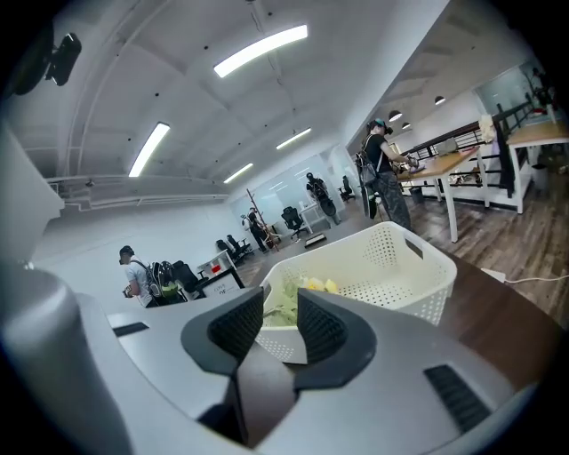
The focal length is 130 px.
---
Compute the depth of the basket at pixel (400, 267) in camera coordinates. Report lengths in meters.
0.27 m

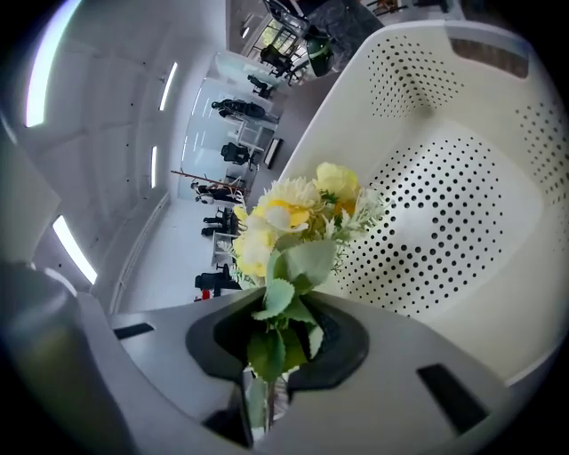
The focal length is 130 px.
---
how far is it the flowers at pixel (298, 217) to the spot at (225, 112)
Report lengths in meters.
3.47 m

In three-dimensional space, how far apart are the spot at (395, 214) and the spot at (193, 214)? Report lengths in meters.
5.52 m

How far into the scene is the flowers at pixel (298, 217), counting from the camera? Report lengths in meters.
0.10 m

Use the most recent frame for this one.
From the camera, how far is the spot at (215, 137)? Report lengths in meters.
3.53 m

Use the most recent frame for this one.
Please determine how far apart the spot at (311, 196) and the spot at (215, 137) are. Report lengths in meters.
4.82 m

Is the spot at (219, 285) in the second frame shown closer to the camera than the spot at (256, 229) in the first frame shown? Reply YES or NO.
YES

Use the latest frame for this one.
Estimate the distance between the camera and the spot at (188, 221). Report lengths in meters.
4.16 m

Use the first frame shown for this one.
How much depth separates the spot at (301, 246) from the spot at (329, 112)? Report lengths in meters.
2.89 m

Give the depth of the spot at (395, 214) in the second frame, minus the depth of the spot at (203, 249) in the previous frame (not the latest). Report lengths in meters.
-3.65 m

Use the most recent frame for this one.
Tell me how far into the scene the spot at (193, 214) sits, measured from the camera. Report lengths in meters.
4.45 m

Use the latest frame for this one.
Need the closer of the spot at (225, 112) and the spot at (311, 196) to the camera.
the spot at (311, 196)

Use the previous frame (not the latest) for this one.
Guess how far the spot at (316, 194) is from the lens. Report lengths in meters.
3.33 m

